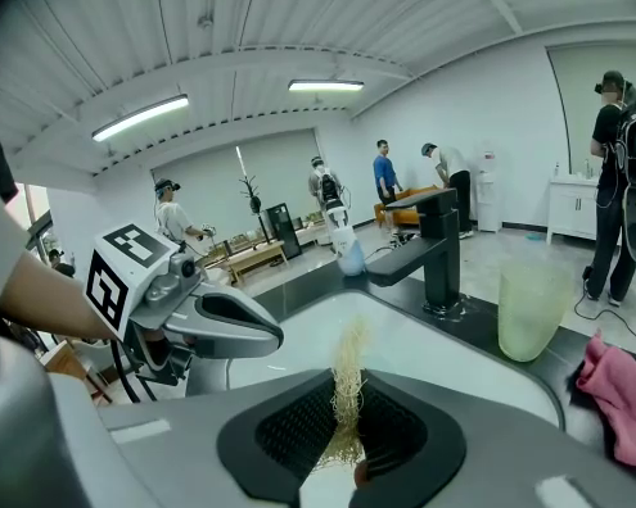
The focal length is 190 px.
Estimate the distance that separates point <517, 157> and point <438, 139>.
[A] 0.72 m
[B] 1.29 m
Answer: [B]
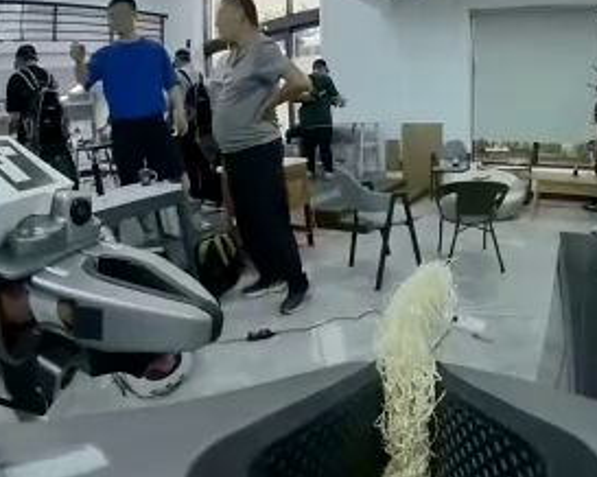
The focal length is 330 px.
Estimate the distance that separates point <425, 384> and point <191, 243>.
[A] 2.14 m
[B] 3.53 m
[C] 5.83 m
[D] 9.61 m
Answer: [A]
